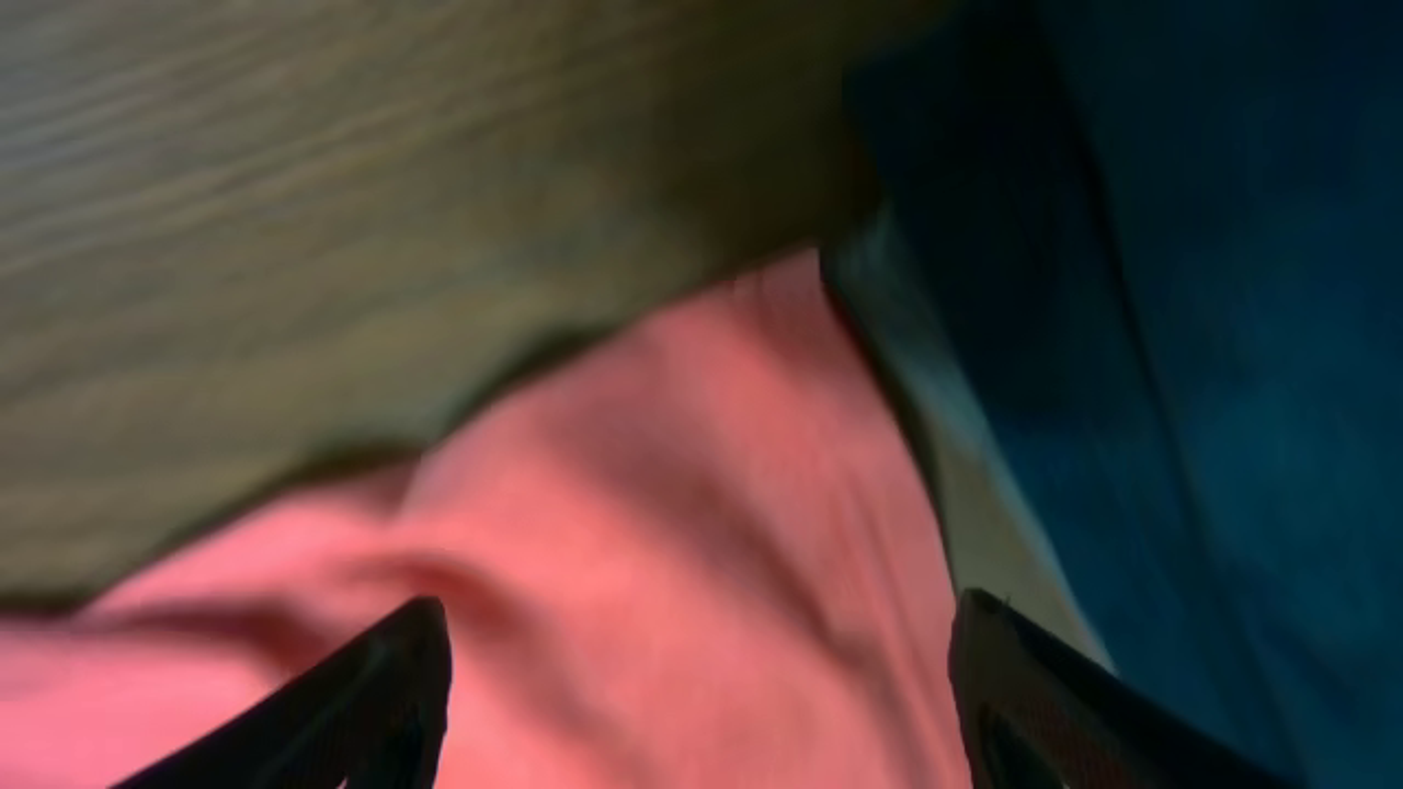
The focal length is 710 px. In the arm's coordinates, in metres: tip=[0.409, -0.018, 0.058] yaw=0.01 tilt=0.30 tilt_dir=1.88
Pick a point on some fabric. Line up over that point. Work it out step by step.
Fabric: pixel (665, 529)
Where the gripper would land: (722, 504)
Gap right in the picture ≈ -0.013 m
Gap up in the picture ≈ -0.007 m
Picture right, in the arm's axes = (cos(yaw), sin(yaw)) = (cos(0.01), sin(0.01)) = (1.000, 0.010)
Picture up, in the arm's axes = (-sin(yaw), cos(yaw)) = (-0.010, 1.000)
Move = gap right × picture right + gap up × picture up = -0.013 × (1.000, 0.010) + (-0.007) × (-0.010, 1.000) = (-0.013, -0.007) m
New position = tip + move = (0.409, -0.018) + (-0.013, -0.007) = (0.396, -0.025) m
Length of the move = √((-0.013)² + (-0.007)²) = 0.015 m
Lined up already (within 0.02 m)? 0.015 < 0.02, so yes
